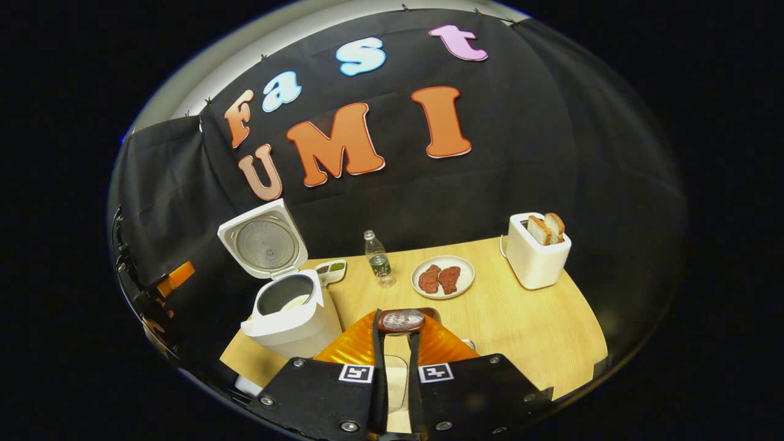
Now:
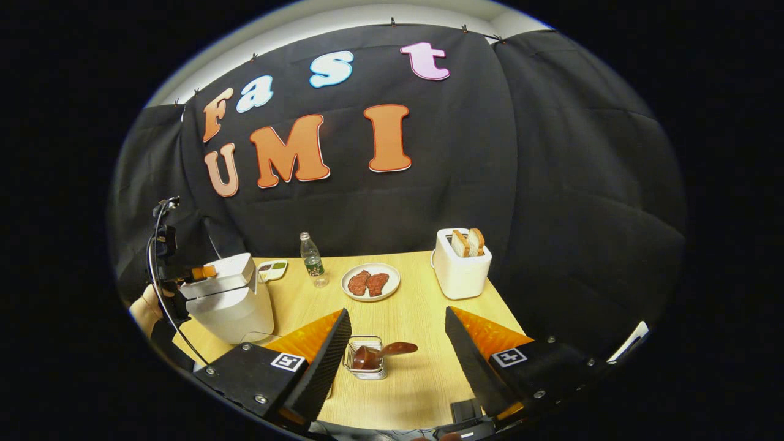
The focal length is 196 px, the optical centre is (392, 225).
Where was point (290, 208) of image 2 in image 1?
[343, 205]
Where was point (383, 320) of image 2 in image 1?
[462, 318]
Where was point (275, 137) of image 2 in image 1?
[316, 131]
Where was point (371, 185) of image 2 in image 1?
[430, 172]
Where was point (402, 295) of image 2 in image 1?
[477, 289]
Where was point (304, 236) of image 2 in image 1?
[368, 235]
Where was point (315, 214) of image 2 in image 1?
[371, 208]
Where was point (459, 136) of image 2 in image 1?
[513, 116]
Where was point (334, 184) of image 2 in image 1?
[390, 175]
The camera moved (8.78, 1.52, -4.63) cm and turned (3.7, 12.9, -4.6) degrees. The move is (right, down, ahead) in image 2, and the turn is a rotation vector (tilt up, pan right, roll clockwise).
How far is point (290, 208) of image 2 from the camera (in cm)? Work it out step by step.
In image 1: (343, 205)
Lens distortion: too large to triangulate
Depth by eye ~ 81.1 cm
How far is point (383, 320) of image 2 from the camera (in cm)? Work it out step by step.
In image 1: (462, 318)
Lens distortion: too large to triangulate
Depth by eye ~ 48.4 cm
